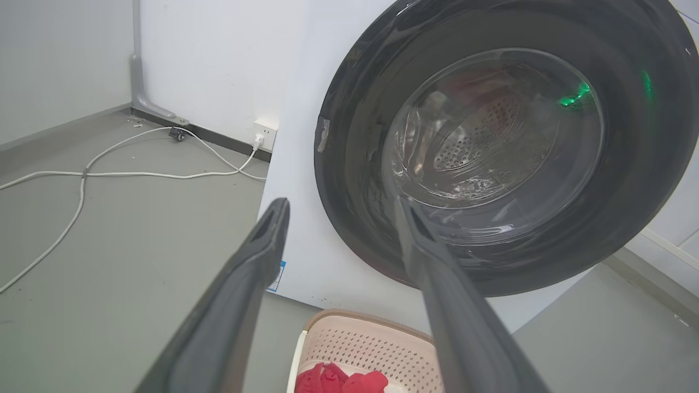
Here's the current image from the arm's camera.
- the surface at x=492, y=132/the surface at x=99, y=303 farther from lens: the surface at x=99, y=303
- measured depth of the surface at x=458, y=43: 12.6 inches
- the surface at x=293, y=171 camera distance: 17.7 inches
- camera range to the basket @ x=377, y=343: 21.3 inches
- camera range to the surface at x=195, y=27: 35.4 inches
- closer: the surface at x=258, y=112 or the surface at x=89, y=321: the surface at x=89, y=321
